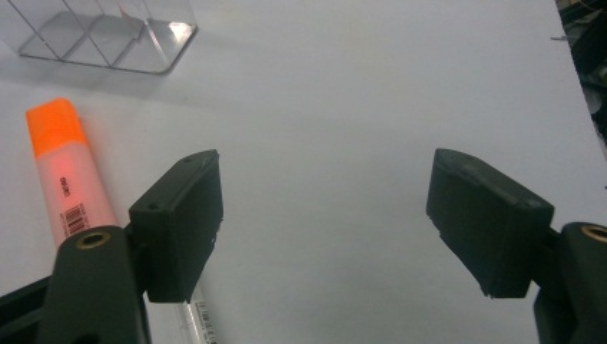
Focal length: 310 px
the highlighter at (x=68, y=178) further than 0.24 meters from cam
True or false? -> false
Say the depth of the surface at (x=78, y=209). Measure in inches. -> 5.7 inches from the camera.
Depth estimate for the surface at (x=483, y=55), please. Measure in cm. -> Maybe 21.5 centimeters.
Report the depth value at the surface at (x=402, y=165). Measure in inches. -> Maybe 6.7 inches.
